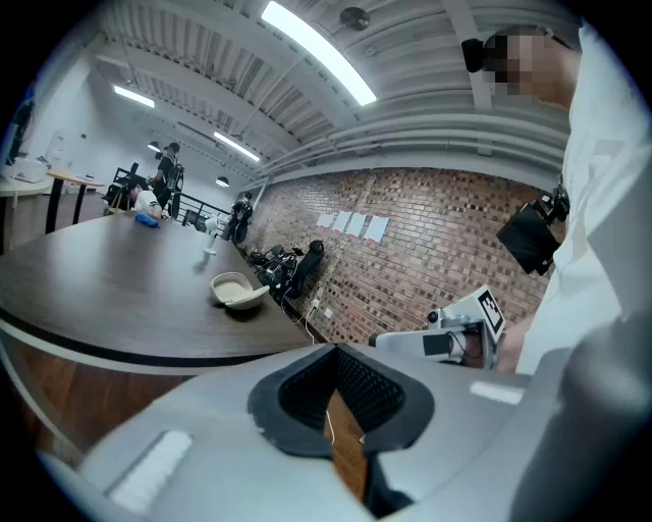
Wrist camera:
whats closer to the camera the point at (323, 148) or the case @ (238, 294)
the case @ (238, 294)
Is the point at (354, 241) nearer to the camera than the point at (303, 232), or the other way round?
the point at (354, 241)
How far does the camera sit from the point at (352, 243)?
about 6 feet
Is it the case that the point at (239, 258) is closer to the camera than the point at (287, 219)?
yes
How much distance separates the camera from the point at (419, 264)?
about 4 feet
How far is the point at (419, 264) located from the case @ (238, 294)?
about 4 feet
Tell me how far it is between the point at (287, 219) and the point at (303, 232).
about 2 feet
